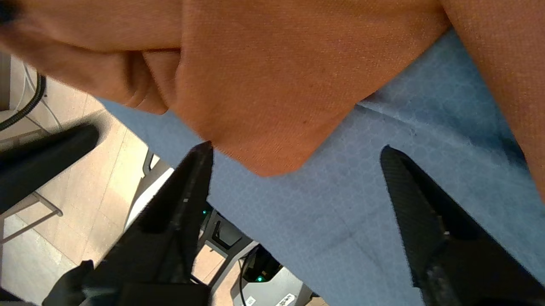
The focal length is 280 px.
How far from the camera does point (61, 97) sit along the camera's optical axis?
1.177 metres

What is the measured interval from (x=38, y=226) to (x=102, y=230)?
1.873 ft

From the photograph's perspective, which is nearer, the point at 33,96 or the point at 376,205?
the point at 376,205

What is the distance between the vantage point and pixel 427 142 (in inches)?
5.53

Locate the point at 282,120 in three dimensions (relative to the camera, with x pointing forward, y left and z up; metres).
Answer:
(0.144, -0.005, 0.017)

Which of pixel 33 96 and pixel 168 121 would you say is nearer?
pixel 168 121

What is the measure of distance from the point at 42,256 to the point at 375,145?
7.678ft

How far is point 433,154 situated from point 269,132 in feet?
0.282

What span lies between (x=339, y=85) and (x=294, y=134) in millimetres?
35

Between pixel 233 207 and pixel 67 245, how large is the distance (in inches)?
75.98

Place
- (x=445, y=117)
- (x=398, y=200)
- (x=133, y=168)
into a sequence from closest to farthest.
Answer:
(x=398, y=200) < (x=445, y=117) < (x=133, y=168)

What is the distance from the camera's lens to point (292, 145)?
0.501 feet

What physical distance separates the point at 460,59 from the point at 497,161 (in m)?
0.052

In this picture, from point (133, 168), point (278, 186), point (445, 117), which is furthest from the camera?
point (133, 168)

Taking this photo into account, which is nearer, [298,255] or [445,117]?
[445,117]

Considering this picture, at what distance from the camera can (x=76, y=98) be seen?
1.141m

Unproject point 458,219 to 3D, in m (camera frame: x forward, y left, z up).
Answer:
(0.075, -0.051, -0.018)

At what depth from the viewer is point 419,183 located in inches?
3.38

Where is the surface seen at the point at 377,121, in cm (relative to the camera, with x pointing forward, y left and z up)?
(14.7, -5.6, 1.7)

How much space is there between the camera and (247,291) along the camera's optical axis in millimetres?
726

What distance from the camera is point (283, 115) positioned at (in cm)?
14.3

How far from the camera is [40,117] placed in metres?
1.283

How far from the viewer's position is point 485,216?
0.465ft
